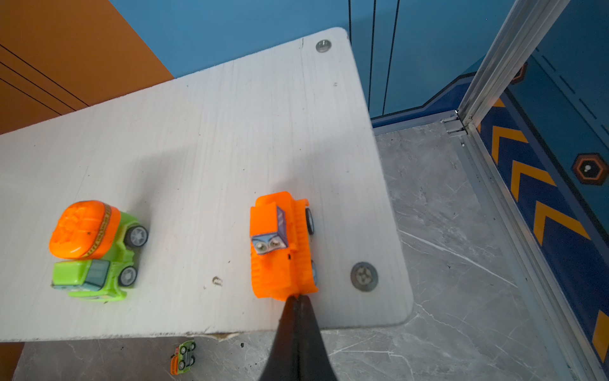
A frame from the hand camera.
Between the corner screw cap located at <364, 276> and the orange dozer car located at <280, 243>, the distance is 43 mm.
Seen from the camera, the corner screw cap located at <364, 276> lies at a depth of 98 mm.
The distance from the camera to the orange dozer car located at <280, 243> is 88 mm.
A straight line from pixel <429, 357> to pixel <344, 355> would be 135 mm long.
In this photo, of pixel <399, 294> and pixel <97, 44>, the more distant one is pixel <97, 44>.
